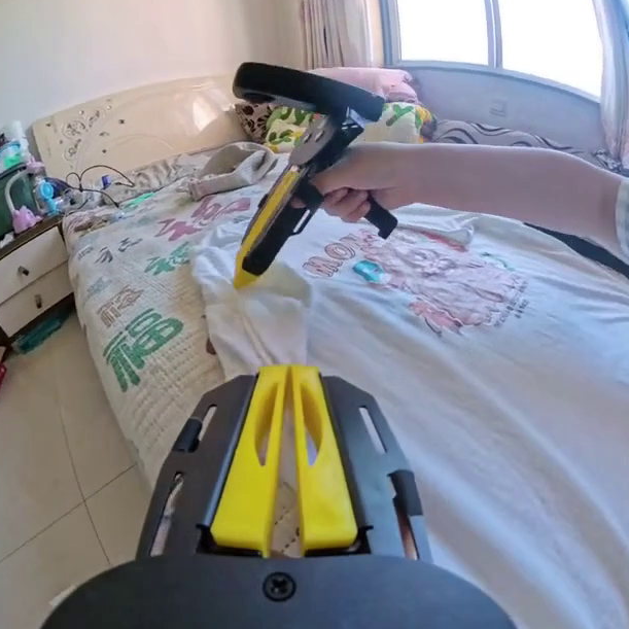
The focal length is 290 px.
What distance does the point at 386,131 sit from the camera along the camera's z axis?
1422 mm

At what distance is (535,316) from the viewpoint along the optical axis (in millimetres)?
281

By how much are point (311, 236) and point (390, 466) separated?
413mm

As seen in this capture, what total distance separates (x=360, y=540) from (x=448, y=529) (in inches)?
4.05

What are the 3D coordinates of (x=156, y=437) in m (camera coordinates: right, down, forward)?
(-0.131, 0.099, 0.202)

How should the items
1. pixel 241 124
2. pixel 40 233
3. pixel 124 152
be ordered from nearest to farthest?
1. pixel 40 233
2. pixel 124 152
3. pixel 241 124

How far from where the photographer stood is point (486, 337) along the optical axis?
25.6 cm

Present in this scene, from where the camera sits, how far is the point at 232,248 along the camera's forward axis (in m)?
0.45

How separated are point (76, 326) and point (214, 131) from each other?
174.1 cm

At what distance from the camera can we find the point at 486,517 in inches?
4.63

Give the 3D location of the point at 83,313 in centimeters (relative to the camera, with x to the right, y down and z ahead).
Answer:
(-43.3, -1.7, 43.9)

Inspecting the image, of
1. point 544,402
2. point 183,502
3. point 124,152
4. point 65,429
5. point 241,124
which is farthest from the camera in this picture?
point 241,124

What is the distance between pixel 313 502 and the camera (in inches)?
2.42

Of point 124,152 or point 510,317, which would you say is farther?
point 124,152

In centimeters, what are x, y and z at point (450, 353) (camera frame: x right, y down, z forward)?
(12.0, 3.1, 23.9)

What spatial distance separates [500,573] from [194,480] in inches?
6.12

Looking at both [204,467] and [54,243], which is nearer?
[204,467]

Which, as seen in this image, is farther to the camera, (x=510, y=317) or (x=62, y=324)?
(x=62, y=324)

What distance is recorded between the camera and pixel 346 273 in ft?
1.17

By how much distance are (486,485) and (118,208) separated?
53.54 inches

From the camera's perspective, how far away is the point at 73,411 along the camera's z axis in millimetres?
794

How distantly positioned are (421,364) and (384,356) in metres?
0.03

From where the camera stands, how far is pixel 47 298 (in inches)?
44.53
